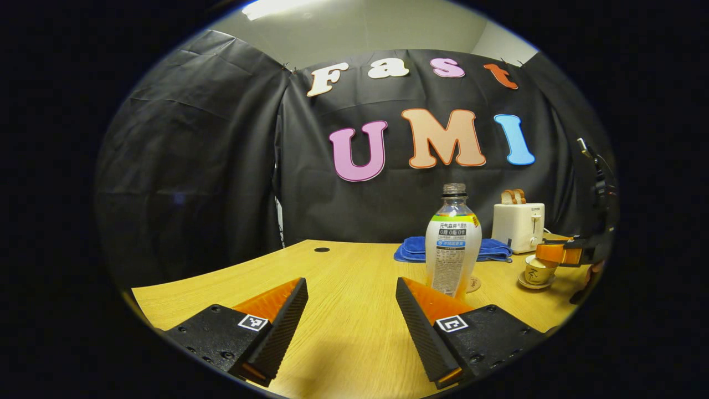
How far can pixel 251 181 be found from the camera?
759mm

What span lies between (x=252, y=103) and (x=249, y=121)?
0.541 feet

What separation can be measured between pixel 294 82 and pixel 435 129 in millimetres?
1129

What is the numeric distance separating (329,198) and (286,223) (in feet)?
0.888

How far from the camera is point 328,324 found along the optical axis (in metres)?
0.204

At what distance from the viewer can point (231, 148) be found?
2.191 feet

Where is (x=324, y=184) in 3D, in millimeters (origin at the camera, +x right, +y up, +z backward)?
(-166, 101, -903)

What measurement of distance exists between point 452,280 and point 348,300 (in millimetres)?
197

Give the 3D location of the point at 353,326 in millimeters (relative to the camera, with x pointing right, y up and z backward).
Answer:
(-4, -206, -201)

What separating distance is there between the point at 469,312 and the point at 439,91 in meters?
1.120

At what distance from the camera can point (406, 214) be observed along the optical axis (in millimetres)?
781

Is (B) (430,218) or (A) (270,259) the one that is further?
(B) (430,218)

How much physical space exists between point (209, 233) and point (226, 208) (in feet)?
0.502

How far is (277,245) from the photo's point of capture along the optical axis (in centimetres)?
83.7

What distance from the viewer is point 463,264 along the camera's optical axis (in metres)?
0.163

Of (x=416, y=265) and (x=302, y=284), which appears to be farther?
(x=416, y=265)

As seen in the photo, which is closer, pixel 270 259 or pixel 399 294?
pixel 399 294

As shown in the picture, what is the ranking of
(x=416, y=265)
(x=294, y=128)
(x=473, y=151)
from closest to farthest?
(x=416, y=265) < (x=473, y=151) < (x=294, y=128)

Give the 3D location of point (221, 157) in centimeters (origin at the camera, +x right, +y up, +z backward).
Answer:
(-62.3, 23.3, -62.5)

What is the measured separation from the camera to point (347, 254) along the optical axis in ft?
1.948

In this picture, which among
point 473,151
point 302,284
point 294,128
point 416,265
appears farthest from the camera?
point 294,128

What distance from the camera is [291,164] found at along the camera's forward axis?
2.910 ft

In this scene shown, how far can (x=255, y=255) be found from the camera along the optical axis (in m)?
0.721
